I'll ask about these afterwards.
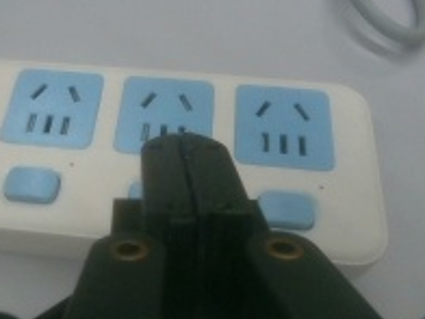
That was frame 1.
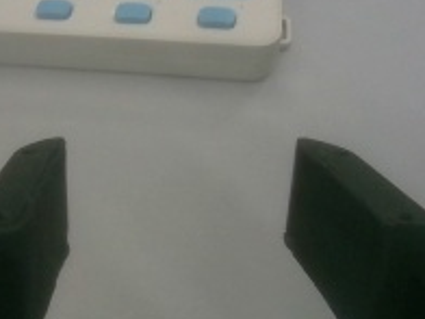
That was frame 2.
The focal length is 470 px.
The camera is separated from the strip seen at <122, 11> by 9 in.
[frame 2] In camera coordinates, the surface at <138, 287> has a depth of 8 in.
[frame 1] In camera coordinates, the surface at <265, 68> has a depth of 9 in.
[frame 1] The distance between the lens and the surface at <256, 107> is 7 in.
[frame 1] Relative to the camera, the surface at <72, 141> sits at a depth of 6 in.
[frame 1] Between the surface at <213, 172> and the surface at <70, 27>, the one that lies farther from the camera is the surface at <70, 27>.
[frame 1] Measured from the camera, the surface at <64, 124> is 7 in away.
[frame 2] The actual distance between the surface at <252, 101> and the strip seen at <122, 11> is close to 3 in.
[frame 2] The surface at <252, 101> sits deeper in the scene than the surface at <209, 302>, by 2 in.
